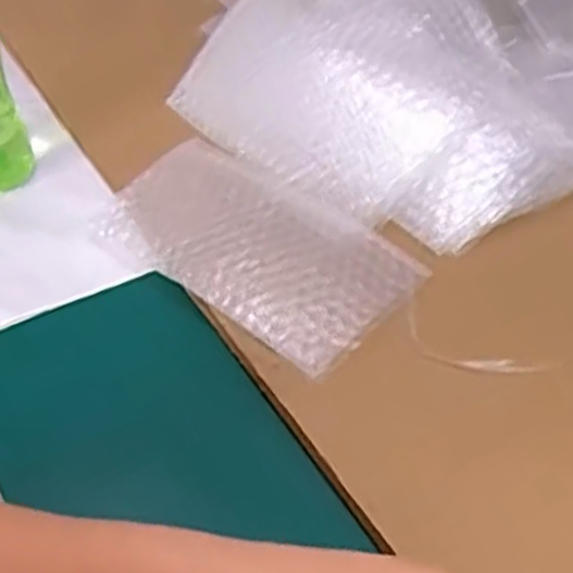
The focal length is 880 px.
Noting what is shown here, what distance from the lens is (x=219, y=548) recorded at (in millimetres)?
342

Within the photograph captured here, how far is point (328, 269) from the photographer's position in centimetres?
57.9

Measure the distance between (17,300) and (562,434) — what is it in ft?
1.19

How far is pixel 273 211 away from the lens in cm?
61.2

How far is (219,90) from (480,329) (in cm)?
28.0

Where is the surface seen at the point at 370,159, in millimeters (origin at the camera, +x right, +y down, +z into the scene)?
(57, -86, 630)

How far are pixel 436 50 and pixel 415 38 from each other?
18 mm

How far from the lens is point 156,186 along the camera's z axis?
63.6 centimetres

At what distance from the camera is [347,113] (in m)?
0.64

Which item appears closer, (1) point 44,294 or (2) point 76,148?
(1) point 44,294

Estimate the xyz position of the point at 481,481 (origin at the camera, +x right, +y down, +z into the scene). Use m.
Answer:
(0.118, 0.119, 0.533)

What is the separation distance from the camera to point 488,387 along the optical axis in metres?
0.55

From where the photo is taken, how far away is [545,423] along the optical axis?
0.54 metres

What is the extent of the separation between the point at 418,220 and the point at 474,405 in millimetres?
141

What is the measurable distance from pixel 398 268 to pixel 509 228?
0.09 metres

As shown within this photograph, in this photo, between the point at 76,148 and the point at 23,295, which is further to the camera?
the point at 76,148

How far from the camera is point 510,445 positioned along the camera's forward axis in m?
0.54

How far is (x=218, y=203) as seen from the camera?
0.61m

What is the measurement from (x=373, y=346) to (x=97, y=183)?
255mm

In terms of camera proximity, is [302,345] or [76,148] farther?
[76,148]

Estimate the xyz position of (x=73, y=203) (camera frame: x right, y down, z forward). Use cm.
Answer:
(-15.6, -6.0, 64.5)
